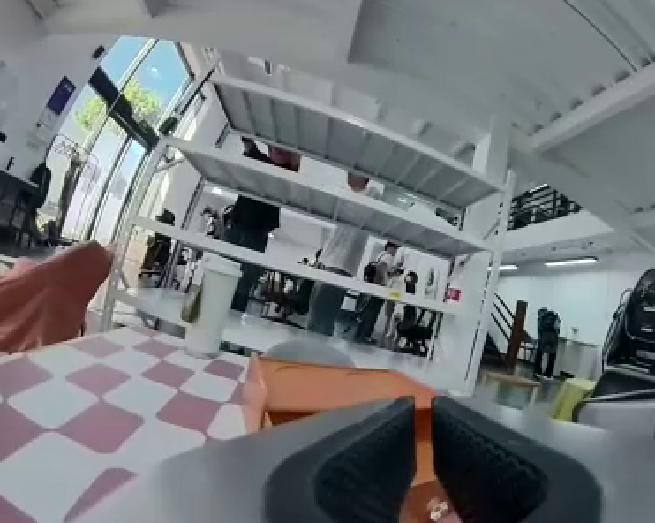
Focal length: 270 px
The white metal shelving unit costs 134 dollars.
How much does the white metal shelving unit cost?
The white metal shelving unit costs 134 dollars.
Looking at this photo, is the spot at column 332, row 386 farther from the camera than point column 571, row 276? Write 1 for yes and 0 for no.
0
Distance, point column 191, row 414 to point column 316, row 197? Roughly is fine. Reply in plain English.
Looks like 4 ft.
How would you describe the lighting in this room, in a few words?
Bright, with daylight from windows
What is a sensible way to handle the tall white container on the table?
Grip it gently around the sides and keep it upright so it doesn't tip over.
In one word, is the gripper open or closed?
Open
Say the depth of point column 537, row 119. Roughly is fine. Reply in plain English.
About 6 ft from the camera.
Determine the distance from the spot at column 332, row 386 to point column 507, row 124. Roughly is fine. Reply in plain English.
Just about 9 ft.
